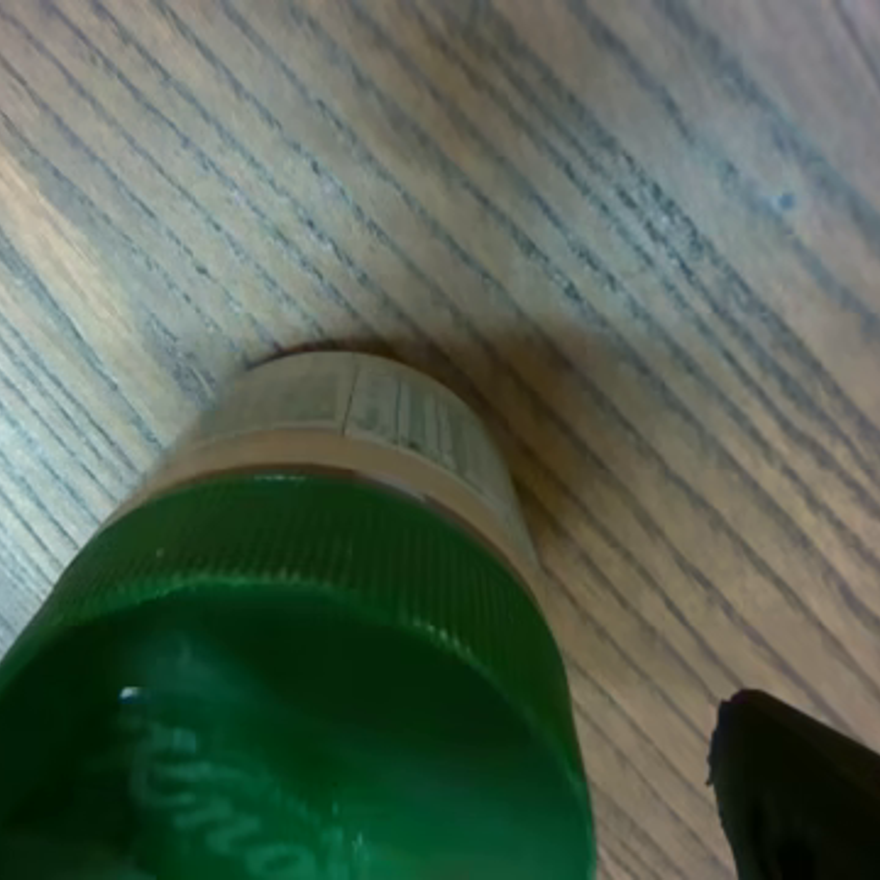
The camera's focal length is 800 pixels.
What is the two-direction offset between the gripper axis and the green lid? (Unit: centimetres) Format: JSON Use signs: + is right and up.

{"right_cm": -0.6, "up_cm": 1.8}

